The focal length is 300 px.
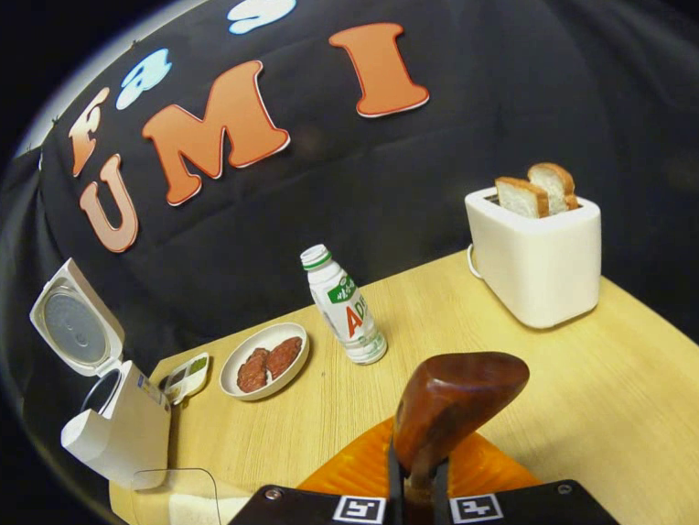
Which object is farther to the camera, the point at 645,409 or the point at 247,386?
the point at 247,386

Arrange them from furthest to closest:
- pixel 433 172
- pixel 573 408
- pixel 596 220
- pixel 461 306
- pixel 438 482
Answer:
pixel 433 172, pixel 461 306, pixel 596 220, pixel 573 408, pixel 438 482

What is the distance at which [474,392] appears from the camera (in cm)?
5.9

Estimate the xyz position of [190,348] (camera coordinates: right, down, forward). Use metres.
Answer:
(-0.541, 0.295, 0.829)

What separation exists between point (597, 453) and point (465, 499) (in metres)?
0.206

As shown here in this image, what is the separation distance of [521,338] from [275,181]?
58.6 cm

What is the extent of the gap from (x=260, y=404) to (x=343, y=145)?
1.889ft

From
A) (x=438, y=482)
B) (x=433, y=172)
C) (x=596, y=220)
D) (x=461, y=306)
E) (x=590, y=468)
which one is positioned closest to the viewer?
(x=438, y=482)

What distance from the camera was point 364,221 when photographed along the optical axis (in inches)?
25.68

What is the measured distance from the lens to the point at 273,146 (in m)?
0.591

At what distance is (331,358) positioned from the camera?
0.444m

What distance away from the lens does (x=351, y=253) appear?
2.251ft

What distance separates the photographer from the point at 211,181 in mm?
626

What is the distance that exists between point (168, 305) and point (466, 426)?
919 mm

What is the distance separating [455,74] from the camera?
49.1cm

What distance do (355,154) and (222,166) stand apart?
1.018 feet

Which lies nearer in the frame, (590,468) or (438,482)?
(438,482)

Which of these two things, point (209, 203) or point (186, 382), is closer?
point (186, 382)

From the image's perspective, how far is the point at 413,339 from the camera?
1.316 ft

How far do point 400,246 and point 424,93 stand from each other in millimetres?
404

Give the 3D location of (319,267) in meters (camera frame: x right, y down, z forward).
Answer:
(-0.036, 0.007, 0.352)

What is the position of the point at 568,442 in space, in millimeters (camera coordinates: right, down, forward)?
(178, 175, 152)

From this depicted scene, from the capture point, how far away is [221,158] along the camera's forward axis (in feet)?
1.974
